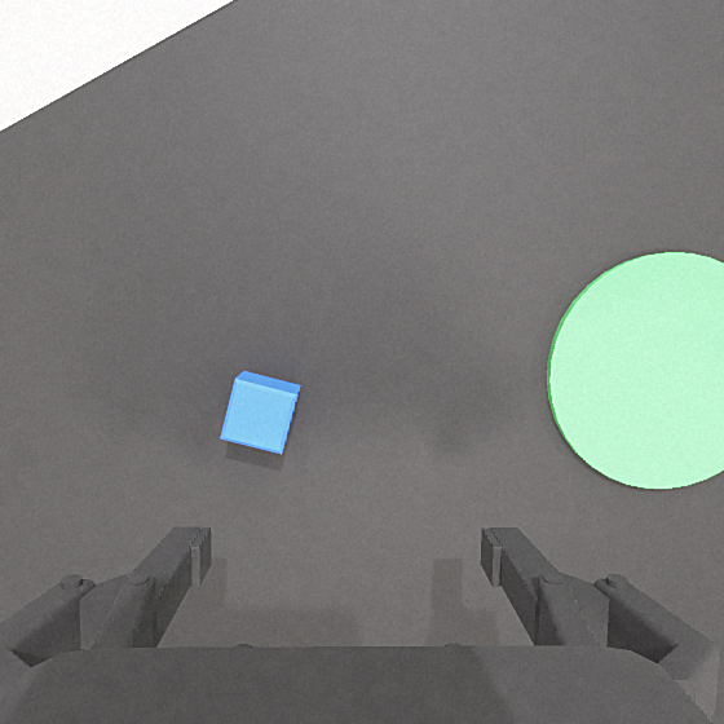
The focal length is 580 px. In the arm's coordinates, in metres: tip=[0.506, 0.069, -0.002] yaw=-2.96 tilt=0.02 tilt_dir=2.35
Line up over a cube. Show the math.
Cube: at (260, 411)
Spot straight below the gripper: (344, 482)
Error right in the picture ≈ -0.031 m
Error up in the picture ≈ 0.033 m
Picture right, in the arm's axes = (cos(yaw), sin(yaw)) = (cos(-2.96), sin(-2.96)) = (-0.984, -0.181)
Picture up, in the arm's axes = (-sin(yaw), cos(yaw)) = (0.181, -0.984)
Move = error right × picture right + error up × picture up = -0.031 × (-0.984, -0.181) + 0.033 × (0.181, -0.984) = (0.036, -0.027) m
Target = tip + move = (0.506, 0.069) + (0.036, -0.027) = (0.542, 0.042) m
Length of the move = √(0.036² + (-0.027)²) = 0.045 m
Lined up before moving (within 0.02 m)? 0.045 ≥ 0.02, so no
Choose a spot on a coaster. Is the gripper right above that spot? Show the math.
Coaster: at (644, 371)
Spot straight below the gripper: (344, 482)
Error right in the picture ≈ 0.116 m
Error up in the picture ≈ 0.047 m
Picture right, in the arm's axes = (cos(yaw), sin(yaw)) = (cos(-2.96), sin(-2.96)) = (-0.984, -0.181)
Picture up, in the arm's axes = (-sin(yaw), cos(yaw)) = (0.181, -0.984)
Move = error right × picture right + error up × picture up = 0.116 × (-0.984, -0.181) + 0.047 × (0.181, -0.984) = (-0.106, -0.067) m
Target = tip + move = (0.506, 0.069) + (-0.106, -0.067) = (0.400, 0.002) m
Length of the move = √((-0.106)² + (-0.067)²) = 0.125 m
Lined up (within 0.02 m)? 0.125 ≥ 0.02, so no
